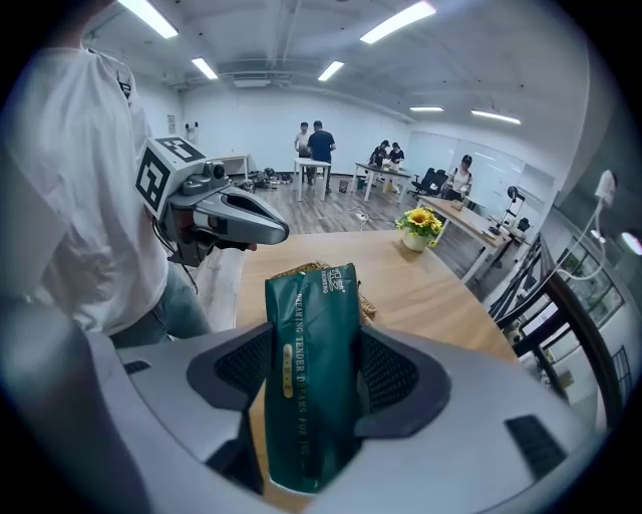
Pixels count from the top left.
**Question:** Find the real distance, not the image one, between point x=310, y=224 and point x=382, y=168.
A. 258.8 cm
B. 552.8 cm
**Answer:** A

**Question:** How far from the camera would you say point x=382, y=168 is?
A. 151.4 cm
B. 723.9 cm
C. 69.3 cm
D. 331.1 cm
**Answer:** D

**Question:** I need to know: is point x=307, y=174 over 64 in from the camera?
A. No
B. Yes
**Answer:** B

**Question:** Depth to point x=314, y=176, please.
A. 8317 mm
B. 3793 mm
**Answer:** B

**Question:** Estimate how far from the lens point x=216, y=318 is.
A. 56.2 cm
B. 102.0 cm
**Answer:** B

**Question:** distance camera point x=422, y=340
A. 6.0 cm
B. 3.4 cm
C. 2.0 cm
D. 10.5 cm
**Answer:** A

